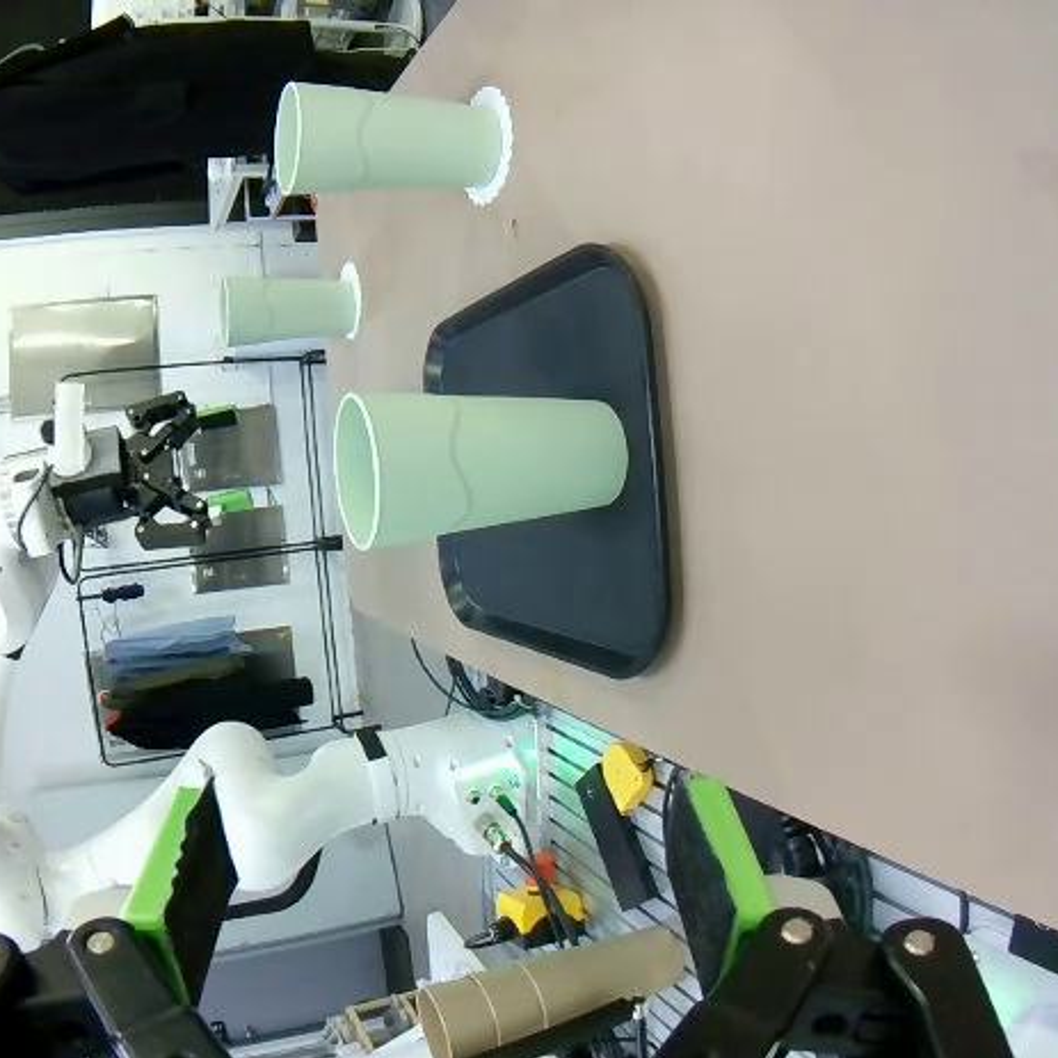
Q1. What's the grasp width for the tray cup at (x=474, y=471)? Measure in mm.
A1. I'd say 74mm.

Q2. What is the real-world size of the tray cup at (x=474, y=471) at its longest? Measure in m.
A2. I make the tray cup at (x=474, y=471) about 0.17m.

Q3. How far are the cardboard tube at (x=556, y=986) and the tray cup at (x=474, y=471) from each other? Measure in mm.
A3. It comes to 486mm.

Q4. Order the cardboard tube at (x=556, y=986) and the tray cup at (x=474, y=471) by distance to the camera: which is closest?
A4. The tray cup sits closer.

